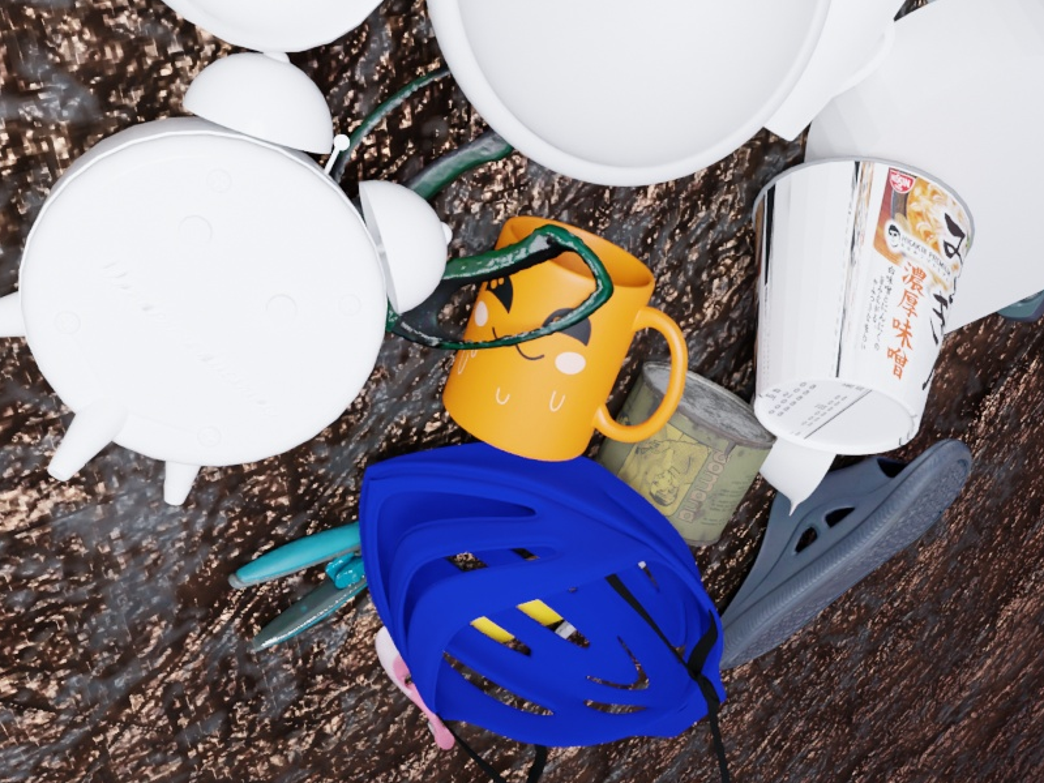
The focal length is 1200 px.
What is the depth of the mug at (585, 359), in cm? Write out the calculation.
Opposite edges: (602, 238), (522, 457)
Real size across the view ~ 11.5 cm
Size in the image = sqrt((602 - 522)**2 + (457 - 238)**2) = 233 px
Depth = focal length * real size / size in the image = 1200 * 11.5 / 233 = 59.2 cm
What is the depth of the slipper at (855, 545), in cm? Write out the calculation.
Opposite edges: (723, 639), (968, 449)
Real size across the view ~ 23.3 cm
Size in the image = sqrt((968 - 723)**2 + (639 - 449)**2) = 310 px
Depth = focal length * real size / size in the image = 1200 * 23.3 / 310 = 90.2 cm
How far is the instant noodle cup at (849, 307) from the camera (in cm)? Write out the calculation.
Opposite edges: (862, 160), (862, 453)
Real size across the view ~ 15.8 cm
Size in the image = 453 - 160 = 293 px
Depth = focal length * real size / size in the image = 1200 * 15.8 / 293 = 64.7 cm
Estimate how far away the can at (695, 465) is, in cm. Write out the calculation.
Opposite edges: (620, 410), (750, 487)
Real size across the view ~ 9.0 cm
Size in the image = sqrt((750 - 620)**2 + (487 - 410)**2) = 151 px
Depth = focal length * real size / size in the image = 1200 * 9.0 / 151 = 71.5 cm
